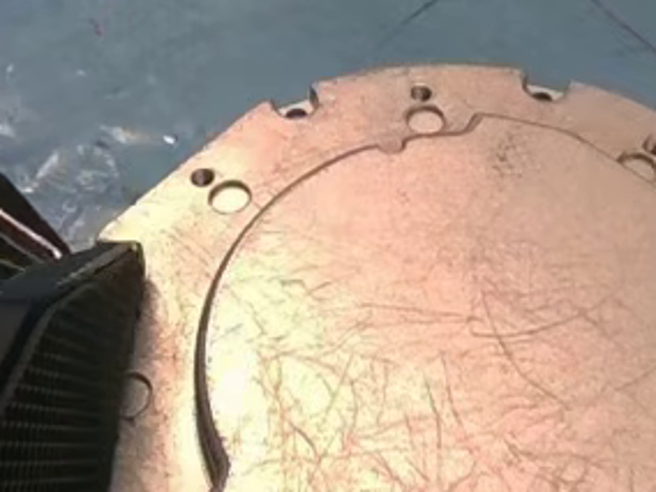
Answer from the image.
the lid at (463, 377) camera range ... 9.2 cm
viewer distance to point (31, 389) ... 7.4 cm
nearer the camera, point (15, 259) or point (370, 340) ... point (370, 340)
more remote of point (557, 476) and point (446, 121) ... point (446, 121)
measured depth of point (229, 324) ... 9.8 cm
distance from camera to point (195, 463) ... 9.2 cm
